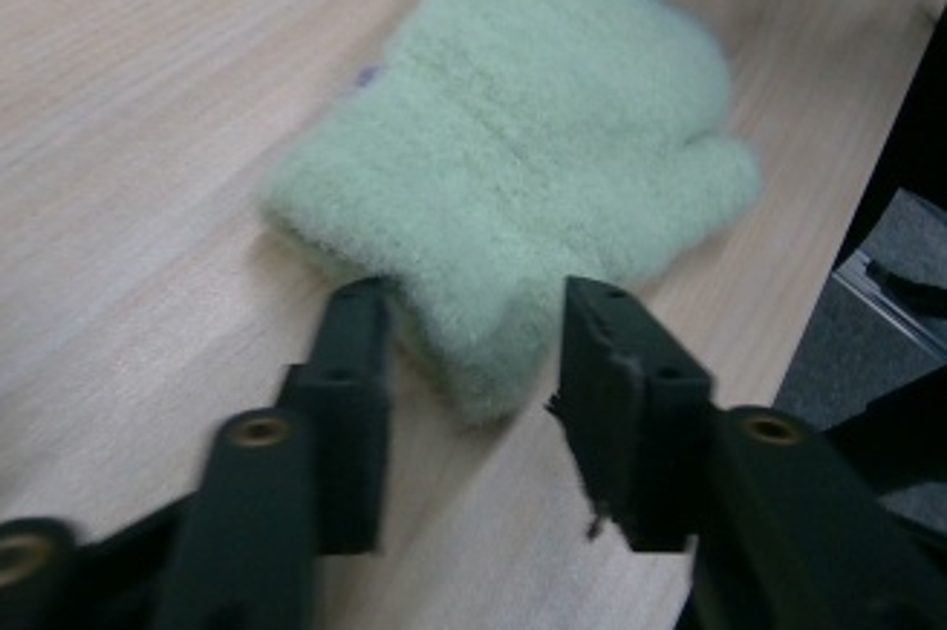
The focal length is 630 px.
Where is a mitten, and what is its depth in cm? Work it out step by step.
Position in the image: (524, 140)
Edges: (399, 29), (637, 281)
Size in pixels = √((637 − 399)² + (281 − 29)²) = 347 px
True size ≈ 5.8 cm
Depth = focal length × true size / size in pixels = 630 × 5.8 / 347 = 10.5 cm
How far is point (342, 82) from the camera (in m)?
0.139
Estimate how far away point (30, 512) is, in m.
0.090
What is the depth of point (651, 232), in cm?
10.3
